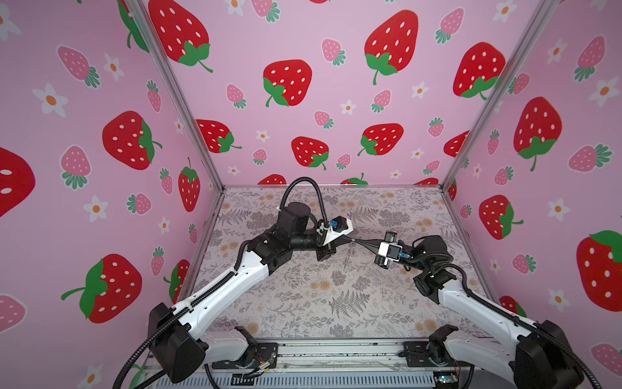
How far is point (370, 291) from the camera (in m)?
0.895
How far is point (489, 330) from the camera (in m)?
0.488
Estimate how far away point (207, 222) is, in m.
1.155
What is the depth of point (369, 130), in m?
1.038
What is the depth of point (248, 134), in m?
1.055
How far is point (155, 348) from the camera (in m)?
0.434
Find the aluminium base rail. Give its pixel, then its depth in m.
(314, 356), 0.767 m
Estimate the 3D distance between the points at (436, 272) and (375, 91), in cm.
68.5
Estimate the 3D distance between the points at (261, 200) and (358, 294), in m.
0.643
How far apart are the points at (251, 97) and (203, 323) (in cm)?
81.7
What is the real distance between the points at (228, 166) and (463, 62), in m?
1.064
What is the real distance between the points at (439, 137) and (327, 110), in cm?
51.9
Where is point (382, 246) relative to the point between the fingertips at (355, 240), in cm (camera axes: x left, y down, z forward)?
-5.1, 0.2, -10.2
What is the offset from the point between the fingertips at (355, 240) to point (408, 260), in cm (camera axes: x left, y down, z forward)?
-11.0, 3.1, -11.6
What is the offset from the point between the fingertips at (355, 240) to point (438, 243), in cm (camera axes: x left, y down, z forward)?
-19.4, -0.5, -9.0
